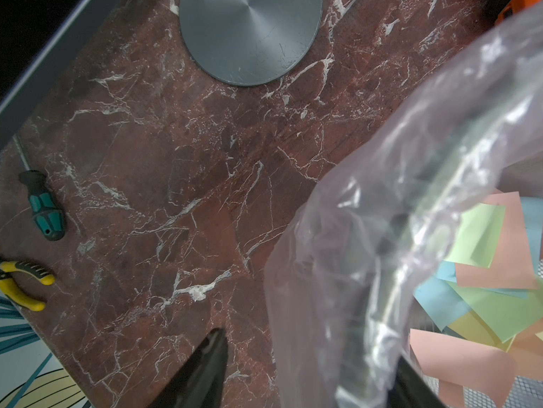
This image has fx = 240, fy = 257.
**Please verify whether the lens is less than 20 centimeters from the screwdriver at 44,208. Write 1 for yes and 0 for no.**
0

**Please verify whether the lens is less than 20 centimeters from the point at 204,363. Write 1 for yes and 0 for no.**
1

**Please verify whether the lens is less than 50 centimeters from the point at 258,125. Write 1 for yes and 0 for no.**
1

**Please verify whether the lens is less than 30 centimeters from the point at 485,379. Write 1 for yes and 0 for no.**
1

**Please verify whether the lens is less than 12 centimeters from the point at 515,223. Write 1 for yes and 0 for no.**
0

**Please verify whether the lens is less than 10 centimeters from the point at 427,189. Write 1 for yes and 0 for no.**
1

